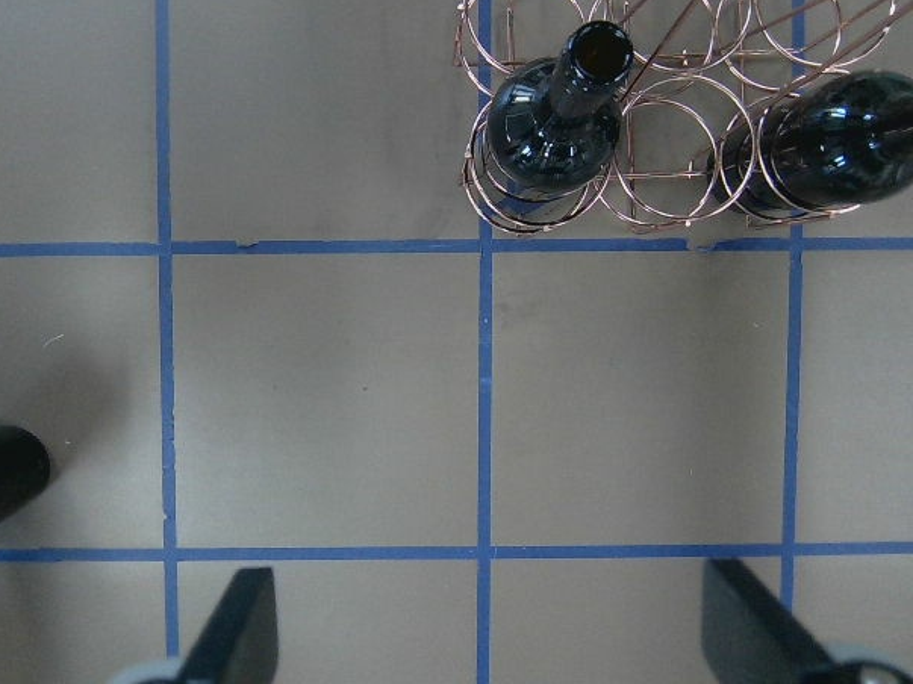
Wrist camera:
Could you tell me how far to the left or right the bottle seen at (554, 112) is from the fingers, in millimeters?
47 mm right
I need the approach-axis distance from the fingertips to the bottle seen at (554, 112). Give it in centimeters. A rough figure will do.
19 cm
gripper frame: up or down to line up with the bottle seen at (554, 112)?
up
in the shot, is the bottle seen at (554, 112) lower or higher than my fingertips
higher
